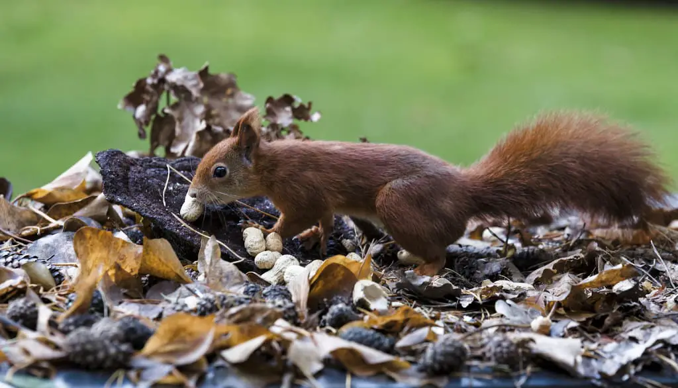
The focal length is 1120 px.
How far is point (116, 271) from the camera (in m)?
0.744
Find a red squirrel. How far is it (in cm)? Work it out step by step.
Position in the image: (432, 182)
Endpoints: (191, 185), (666, 178)
Span in the image = sqrt((666 - 191)^2 + (185 - 178)^2) = 475 px
Actual span: about 36.4 cm
Distance from the camera = focal length * actual span / span in the image = 1120 * 36.4 / 475 = 85.8 cm
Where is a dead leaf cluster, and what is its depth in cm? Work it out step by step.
Position in the image: (203, 110)
Endpoints: (118, 104), (318, 118)
Span in the image = sqrt((318 - 118)^2 + (118 - 104)^2) = 200 px
Actual span: about 18.3 cm
Distance from the camera = focal length * actual span / span in the image = 1120 * 18.3 / 200 = 102.5 cm
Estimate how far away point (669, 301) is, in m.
0.775
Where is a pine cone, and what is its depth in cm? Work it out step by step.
Position in the image: (96, 350)
Endpoints: (65, 342), (130, 357)
Span in the image = sqrt((130 - 65)^2 + (357 - 342)^2) = 67 px
Actual span: about 3.8 cm
Distance from the camera = focal length * actual span / span in the image = 1120 * 3.8 / 67 = 63.5 cm
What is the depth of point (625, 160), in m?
0.857
